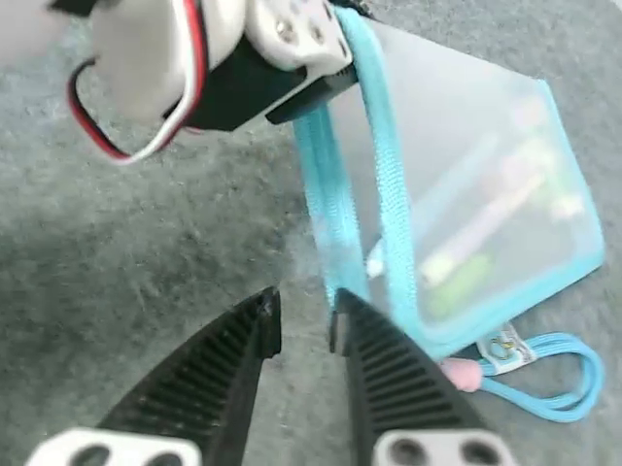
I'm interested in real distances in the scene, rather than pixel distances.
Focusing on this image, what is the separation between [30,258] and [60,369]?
0.052 m

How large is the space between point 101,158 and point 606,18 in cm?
39.9

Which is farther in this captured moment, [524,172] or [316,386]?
[524,172]

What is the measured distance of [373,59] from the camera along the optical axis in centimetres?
13.7

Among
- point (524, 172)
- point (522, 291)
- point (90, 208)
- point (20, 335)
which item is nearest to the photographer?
point (20, 335)

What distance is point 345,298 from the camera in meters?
0.133

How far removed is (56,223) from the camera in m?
0.207

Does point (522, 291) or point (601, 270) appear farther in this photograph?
point (601, 270)

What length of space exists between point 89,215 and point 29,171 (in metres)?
0.036

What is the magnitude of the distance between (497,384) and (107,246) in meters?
0.208

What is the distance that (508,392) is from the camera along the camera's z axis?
232mm

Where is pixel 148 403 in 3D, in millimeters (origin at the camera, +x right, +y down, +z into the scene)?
(-33, 32, 84)

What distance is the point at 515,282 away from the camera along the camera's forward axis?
0.778 feet

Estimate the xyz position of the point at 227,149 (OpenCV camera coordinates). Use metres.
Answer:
(-0.051, -0.046, 0.238)

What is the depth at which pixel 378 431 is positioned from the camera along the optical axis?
81mm

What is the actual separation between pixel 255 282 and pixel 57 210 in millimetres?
99

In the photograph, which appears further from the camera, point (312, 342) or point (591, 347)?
point (591, 347)

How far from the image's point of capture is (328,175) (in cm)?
17.4

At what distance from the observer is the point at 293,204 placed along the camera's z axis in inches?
9.34

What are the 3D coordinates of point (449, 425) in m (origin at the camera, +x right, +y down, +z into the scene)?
(0.024, 0.036, 0.082)

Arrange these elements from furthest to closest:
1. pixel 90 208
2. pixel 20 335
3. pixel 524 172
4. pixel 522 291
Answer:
pixel 524 172, pixel 522 291, pixel 90 208, pixel 20 335

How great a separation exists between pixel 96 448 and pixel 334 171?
126 mm

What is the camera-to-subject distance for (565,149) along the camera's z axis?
0.953 feet
